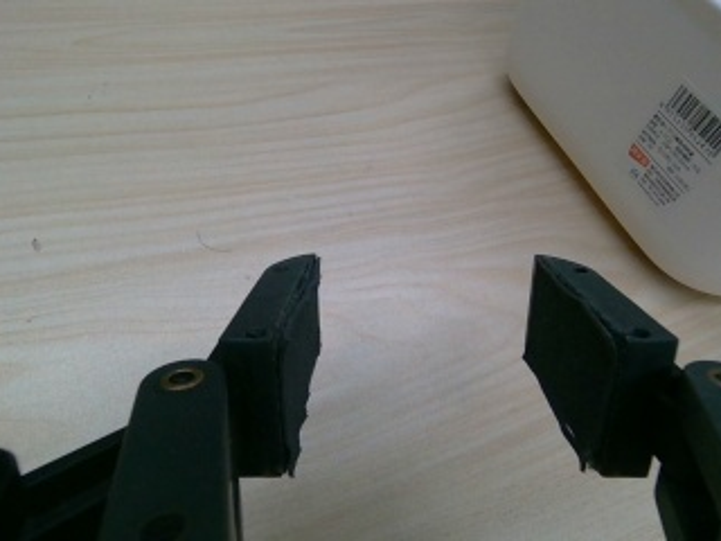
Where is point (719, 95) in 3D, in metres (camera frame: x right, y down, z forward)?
(0.106, -0.051, 0.137)

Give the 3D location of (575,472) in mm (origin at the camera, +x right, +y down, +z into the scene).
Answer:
(63, 59, 140)

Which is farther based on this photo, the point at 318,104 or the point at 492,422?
the point at 318,104

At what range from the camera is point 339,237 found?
0.180 m

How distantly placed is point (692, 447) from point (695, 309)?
14.6 cm

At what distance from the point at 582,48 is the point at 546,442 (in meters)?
0.147

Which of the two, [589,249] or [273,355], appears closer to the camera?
[273,355]

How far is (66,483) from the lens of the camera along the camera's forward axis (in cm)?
6.5

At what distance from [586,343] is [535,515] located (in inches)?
3.03

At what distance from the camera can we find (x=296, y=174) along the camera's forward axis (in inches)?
7.69

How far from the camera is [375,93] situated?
232mm

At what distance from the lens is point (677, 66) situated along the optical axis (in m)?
0.147

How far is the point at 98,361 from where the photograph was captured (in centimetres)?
14.4

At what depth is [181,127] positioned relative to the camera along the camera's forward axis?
0.667 feet

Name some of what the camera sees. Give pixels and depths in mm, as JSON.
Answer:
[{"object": "sticker", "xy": [681, 143], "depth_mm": 152}]

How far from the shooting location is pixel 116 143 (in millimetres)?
194

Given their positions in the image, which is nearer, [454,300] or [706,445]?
[706,445]

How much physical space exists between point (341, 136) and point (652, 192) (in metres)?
0.124
